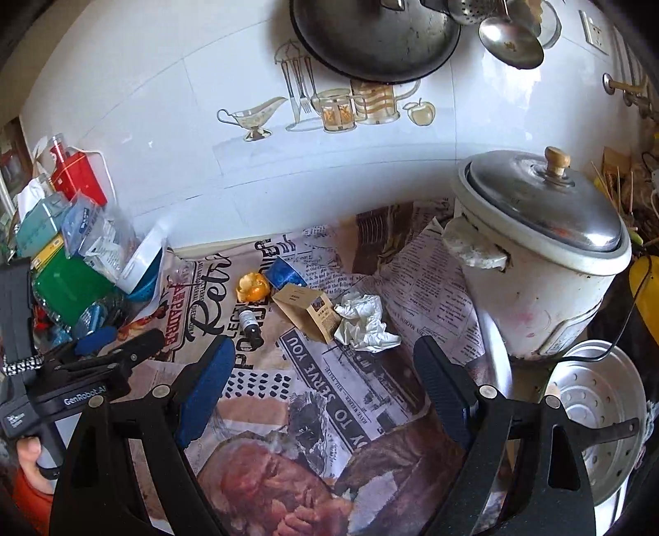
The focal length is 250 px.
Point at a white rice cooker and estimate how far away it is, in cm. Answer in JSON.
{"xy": [531, 291], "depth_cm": 16.3}
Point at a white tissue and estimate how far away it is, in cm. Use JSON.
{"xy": [362, 328], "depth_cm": 30.4}
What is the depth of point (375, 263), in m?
0.433
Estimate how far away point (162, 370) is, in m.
0.349
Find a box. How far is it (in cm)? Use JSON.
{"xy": [307, 308], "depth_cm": 31.4}
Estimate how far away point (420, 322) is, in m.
0.273
